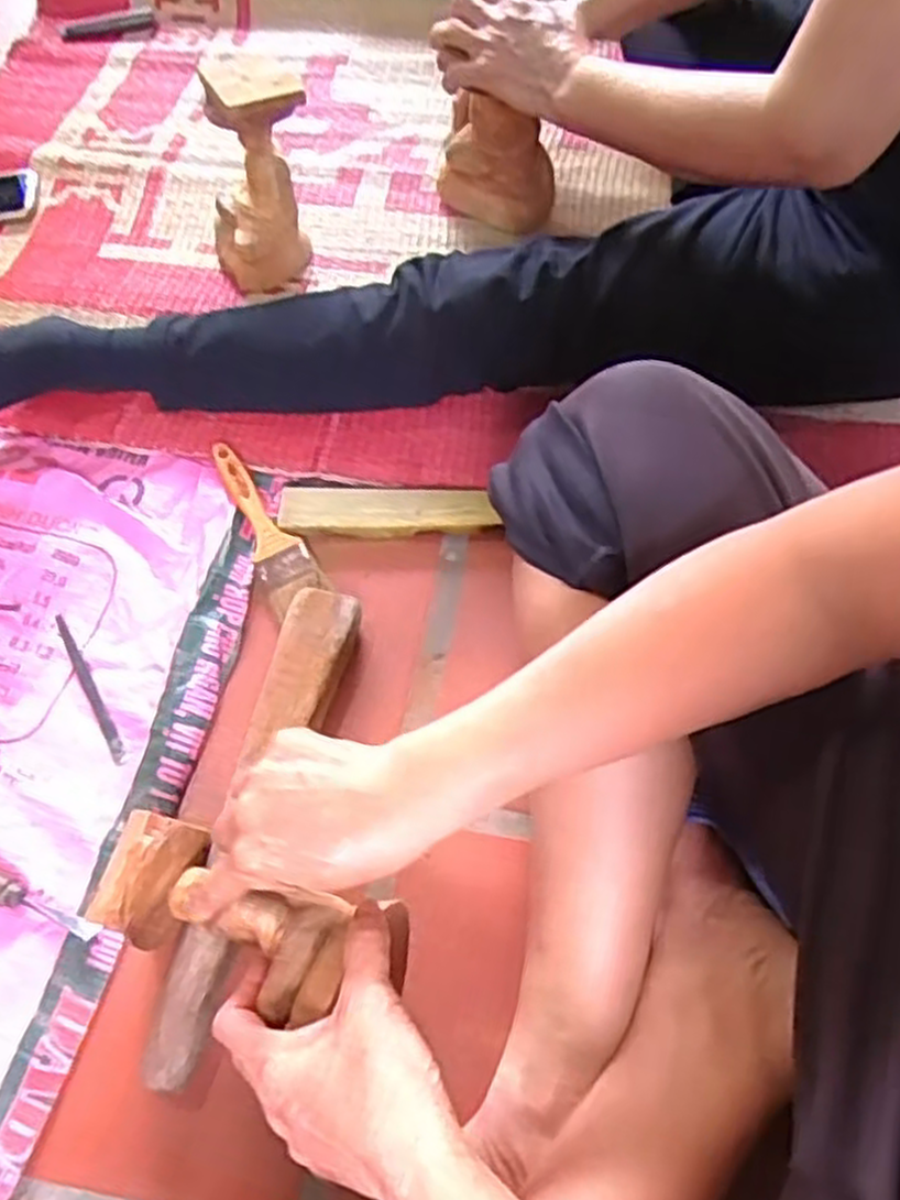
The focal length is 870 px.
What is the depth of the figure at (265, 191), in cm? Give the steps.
Edge pixels: (249, 56), (272, 295)
Actual size: about 22.0 cm
Apparent size = sqrt((272 - 249)^2 + (295 - 56)^2) = 240 px
Distance from the camera = focal length * actual size / apparent size = 870 * 22.0 / 240 = 79.8 cm
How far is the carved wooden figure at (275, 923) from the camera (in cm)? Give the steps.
Edge pixels: (106, 865), (399, 987)
Actual size: about 18.3 cm
Apparent size = sqrt((399 - 106)^2 + (987 - 865)^2) = 317 px
Distance from the camera = focal length * actual size / apparent size = 870 * 18.3 / 317 = 50.2 cm
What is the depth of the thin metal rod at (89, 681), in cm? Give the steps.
Edge pixels: (55, 616), (122, 762)
Actual size: about 12.1 cm
Apparent size = sqrt((122 - 55)^2 + (762 - 616)^2) = 161 px
Distance from the camera = focal length * actual size / apparent size = 870 * 12.1 / 161 = 65.4 cm
